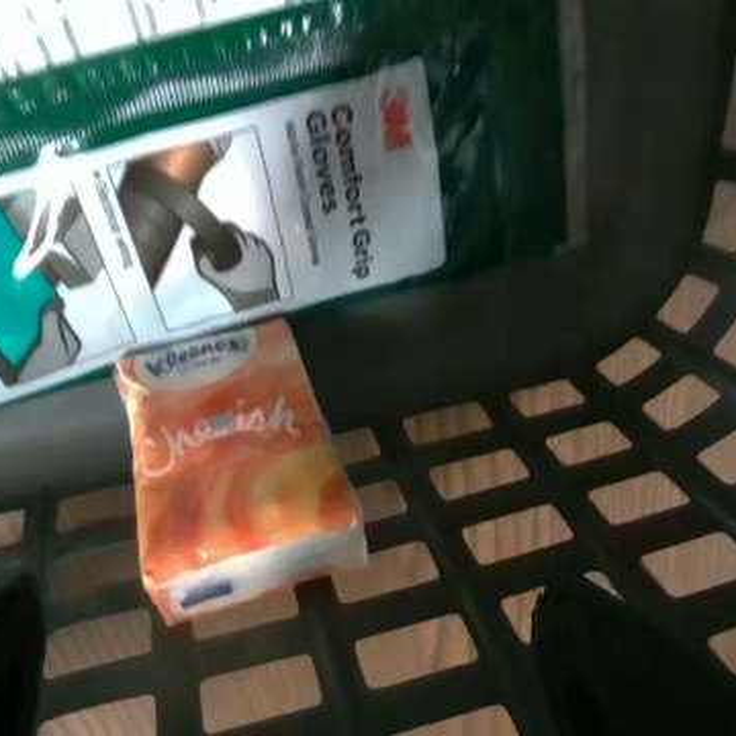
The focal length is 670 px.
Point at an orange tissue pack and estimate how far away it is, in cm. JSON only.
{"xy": [238, 471], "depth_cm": 15.6}
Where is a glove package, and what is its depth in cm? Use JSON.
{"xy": [37, 205], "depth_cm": 16.5}
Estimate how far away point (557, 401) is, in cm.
20.4
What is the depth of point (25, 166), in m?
0.16
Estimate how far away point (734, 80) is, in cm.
18.0
